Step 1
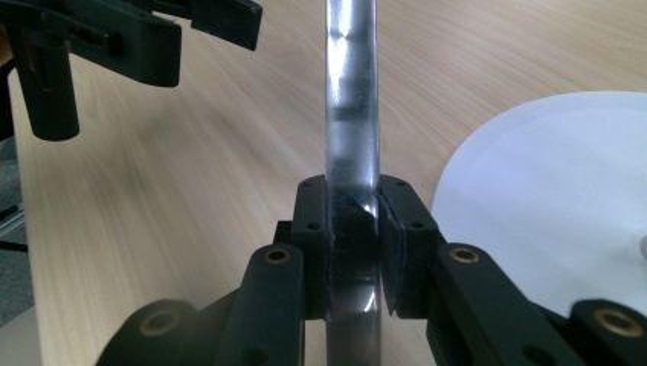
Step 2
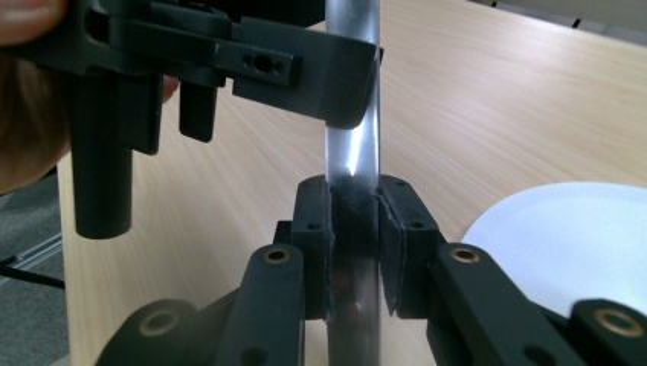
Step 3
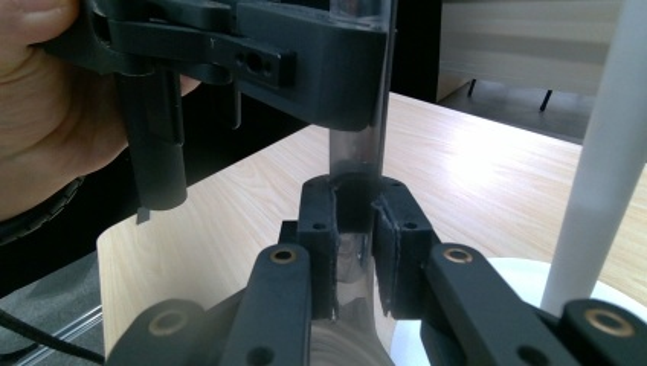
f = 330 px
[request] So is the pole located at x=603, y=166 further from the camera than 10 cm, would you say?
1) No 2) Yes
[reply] 2
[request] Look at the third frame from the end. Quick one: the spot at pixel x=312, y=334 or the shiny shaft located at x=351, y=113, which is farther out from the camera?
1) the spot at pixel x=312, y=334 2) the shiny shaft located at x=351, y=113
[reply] 1
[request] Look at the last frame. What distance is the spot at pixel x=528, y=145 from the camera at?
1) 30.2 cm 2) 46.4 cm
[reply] 2
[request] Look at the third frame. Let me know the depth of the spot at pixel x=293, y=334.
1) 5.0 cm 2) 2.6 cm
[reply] 1
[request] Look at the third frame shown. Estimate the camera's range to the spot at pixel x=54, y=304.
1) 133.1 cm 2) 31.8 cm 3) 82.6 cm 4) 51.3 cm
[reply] 1
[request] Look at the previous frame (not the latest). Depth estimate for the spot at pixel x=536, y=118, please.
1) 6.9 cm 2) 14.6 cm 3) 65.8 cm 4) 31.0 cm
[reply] 4
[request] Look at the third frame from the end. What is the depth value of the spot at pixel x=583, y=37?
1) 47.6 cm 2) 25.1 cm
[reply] 2
